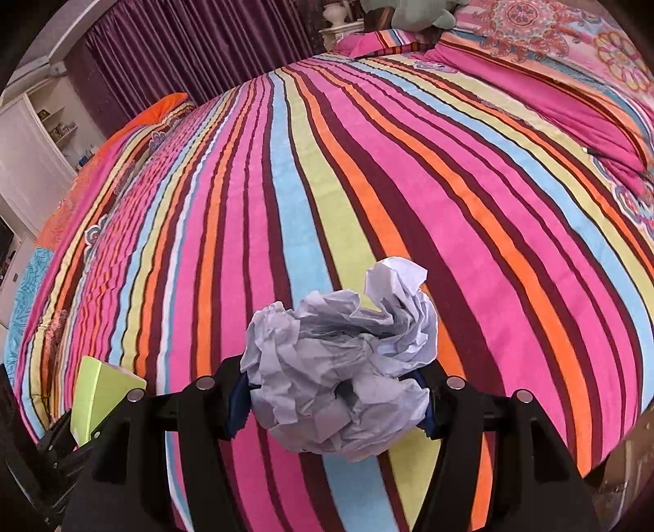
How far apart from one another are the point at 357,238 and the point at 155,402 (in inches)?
6.81

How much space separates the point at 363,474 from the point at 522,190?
25.8 centimetres

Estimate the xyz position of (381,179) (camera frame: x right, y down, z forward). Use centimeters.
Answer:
(4.9, -8.7, 22.8)

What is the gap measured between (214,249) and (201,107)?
4.073 feet

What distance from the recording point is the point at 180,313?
8.32 inches

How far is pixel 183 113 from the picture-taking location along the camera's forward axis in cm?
98.1

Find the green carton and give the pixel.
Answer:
(102, 393)

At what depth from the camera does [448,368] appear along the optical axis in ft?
0.416

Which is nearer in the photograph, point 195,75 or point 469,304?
point 469,304

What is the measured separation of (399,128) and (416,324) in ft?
0.944

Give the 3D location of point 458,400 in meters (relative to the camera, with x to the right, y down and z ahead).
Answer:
(0.040, 0.041, 0.063)

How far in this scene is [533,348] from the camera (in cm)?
11.2

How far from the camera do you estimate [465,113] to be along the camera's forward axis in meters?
0.271

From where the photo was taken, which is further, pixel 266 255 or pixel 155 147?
pixel 155 147

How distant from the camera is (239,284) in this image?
0.206 meters

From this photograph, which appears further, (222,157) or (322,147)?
(222,157)

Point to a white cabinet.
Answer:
(37, 139)

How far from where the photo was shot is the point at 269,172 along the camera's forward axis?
11.61 inches

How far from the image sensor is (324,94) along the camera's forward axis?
43.4 cm
